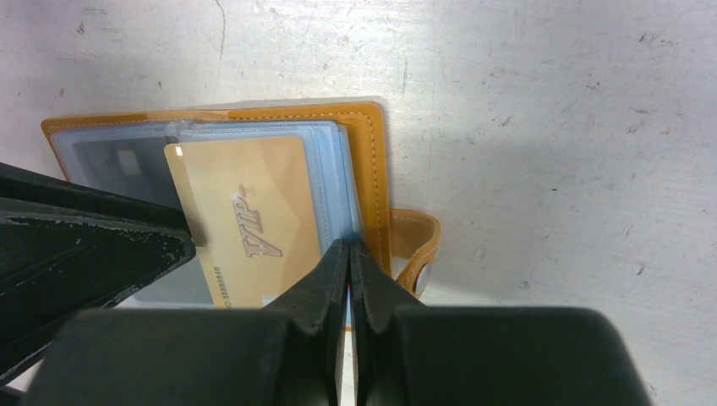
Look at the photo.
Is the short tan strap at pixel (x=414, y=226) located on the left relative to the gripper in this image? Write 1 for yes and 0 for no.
0
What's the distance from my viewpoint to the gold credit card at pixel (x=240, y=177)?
14.0 centimetres.
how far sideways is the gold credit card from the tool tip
4.1 centimetres left.
